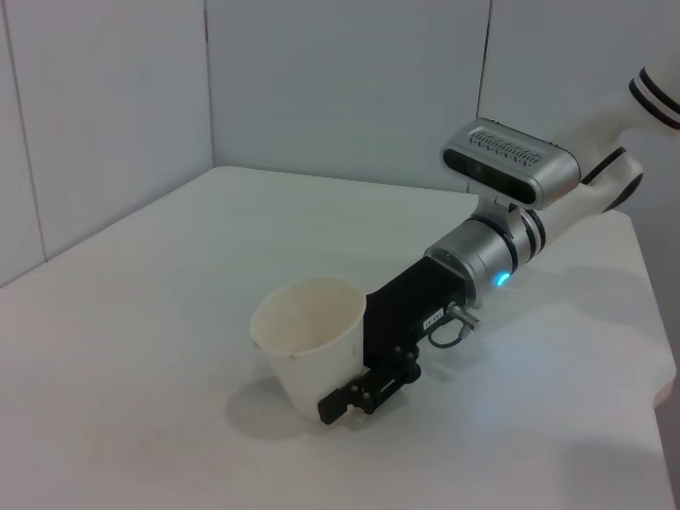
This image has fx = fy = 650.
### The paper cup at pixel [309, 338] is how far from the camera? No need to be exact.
18 inches

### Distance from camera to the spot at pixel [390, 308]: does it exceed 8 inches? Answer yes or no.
yes

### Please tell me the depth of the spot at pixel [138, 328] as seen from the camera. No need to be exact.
21 inches

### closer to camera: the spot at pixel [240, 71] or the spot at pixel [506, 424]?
the spot at pixel [506, 424]

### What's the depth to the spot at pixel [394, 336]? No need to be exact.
17 inches

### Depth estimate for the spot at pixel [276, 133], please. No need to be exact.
37 inches

